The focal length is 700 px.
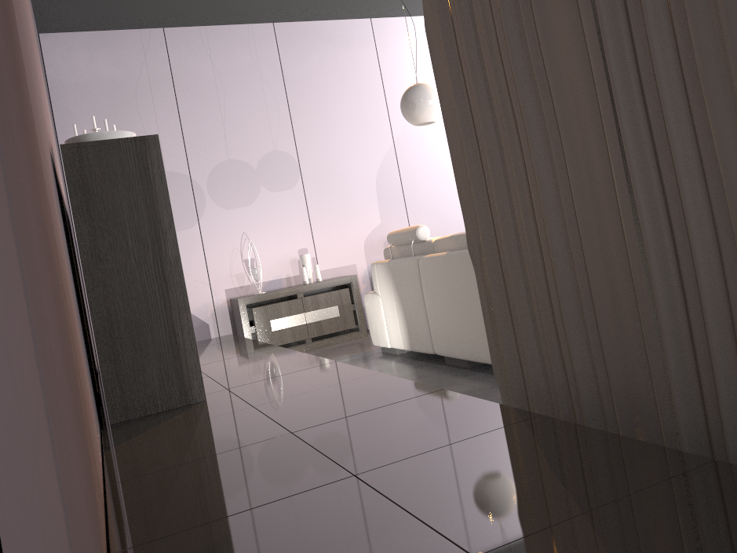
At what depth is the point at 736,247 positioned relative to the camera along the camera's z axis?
1.28m

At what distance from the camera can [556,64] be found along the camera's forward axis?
164 cm

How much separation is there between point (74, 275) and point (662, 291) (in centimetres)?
255

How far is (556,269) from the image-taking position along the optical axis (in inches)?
69.9

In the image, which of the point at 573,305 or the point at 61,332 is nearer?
the point at 61,332

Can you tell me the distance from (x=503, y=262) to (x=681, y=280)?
0.64m

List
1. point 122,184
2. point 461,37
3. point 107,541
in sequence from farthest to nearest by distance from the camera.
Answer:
point 122,184, point 461,37, point 107,541

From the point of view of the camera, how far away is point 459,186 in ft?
7.02

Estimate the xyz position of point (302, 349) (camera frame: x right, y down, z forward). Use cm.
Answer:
(-56, 62, 598)

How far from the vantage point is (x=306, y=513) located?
4.49 ft

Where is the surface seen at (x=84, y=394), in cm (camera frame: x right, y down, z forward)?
(-67, 28, 168)

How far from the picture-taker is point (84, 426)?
4.52 feet

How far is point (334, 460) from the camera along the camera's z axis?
1.67 m

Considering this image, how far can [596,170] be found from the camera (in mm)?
1592

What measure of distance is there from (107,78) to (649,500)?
5.79 metres

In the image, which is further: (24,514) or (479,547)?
(479,547)

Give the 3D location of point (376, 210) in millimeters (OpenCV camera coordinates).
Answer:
(77, -644, 6715)

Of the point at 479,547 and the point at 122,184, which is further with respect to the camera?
the point at 122,184

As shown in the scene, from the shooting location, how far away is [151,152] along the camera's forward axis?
9.01 feet

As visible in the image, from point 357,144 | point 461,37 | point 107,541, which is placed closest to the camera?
point 107,541

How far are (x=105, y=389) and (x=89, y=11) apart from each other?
12.8ft

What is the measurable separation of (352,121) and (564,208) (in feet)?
16.9

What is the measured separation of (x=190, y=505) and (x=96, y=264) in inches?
55.0
